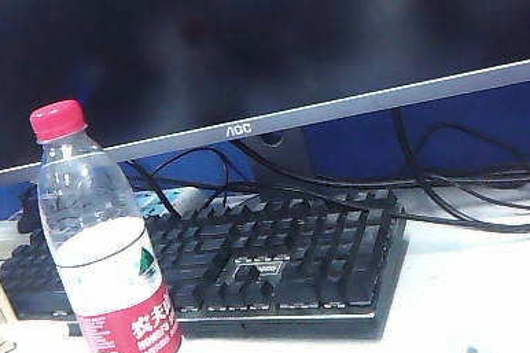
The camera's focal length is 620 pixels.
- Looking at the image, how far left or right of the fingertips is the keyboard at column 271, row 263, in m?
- 0.015 m right, more or less.
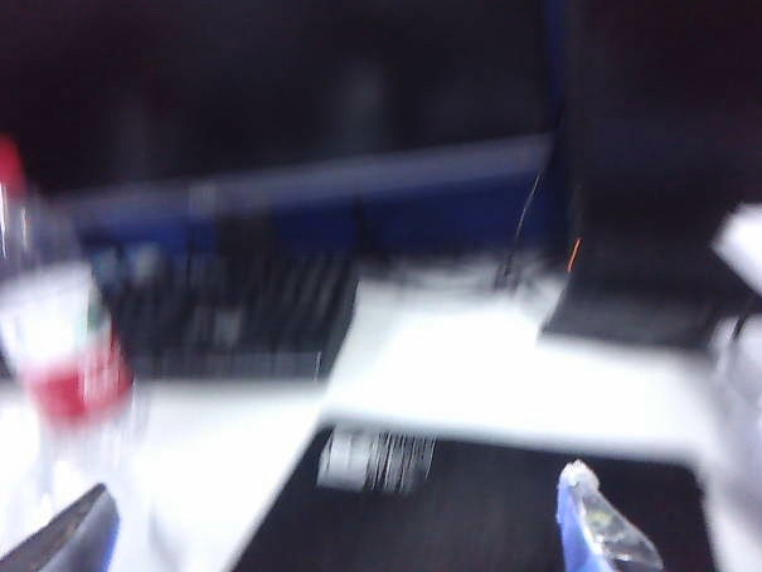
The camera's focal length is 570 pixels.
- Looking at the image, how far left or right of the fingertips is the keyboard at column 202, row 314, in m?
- 0.163 m left, more or less.
